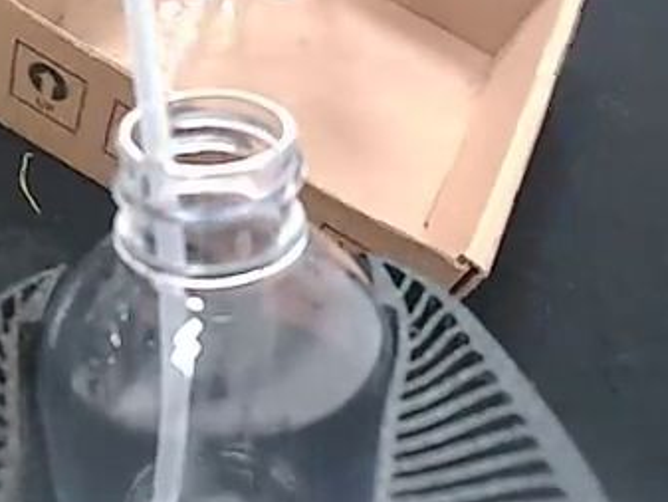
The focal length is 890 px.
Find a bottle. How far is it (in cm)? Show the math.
Pixel: (286, 348)
Endpoints: (40, 369), (391, 369)
Apparent size = 391 - 40 = 351 px
Real size: about 4.5 cm
Depth = focal length * real size / apparent size = 890 * 4.5 / 351 = 11.4 cm
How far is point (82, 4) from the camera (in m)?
0.313
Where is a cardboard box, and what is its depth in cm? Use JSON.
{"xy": [415, 62], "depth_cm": 34.2}
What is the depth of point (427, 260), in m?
0.222
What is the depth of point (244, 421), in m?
0.109
